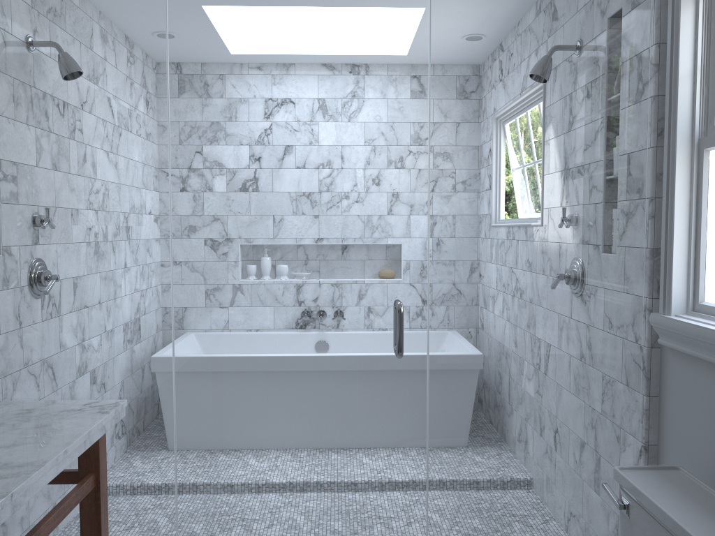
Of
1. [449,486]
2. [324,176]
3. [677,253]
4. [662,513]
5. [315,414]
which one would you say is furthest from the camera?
[324,176]

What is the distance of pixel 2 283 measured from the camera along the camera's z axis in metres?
4.56

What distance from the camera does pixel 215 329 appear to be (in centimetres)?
592

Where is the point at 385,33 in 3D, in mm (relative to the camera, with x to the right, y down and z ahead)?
(308, -2628, 6926)

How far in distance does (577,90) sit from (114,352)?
15.3 feet

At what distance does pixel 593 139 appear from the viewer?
5365mm

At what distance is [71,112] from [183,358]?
97.5 inches

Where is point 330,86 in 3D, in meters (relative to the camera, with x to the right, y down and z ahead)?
(-0.30, -2.01, 6.87)

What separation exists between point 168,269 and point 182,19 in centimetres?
255

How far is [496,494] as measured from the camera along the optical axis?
466 cm

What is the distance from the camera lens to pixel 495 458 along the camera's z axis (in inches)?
198

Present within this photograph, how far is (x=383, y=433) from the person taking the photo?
4.98 metres

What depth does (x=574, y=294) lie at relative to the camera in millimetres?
4918

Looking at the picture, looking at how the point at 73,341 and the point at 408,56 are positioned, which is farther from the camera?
the point at 408,56

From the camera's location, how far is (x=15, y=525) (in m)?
4.11

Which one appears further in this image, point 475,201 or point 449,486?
point 475,201

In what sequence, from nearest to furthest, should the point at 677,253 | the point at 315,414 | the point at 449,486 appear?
1. the point at 677,253
2. the point at 449,486
3. the point at 315,414

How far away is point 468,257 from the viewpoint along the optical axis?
6370 mm

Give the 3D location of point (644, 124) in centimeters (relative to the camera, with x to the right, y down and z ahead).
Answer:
(238, -119, 515)

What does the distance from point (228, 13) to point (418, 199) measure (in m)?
2.96

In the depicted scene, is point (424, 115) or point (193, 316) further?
point (424, 115)

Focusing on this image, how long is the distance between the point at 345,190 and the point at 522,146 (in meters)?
1.86

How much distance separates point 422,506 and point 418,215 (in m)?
3.05
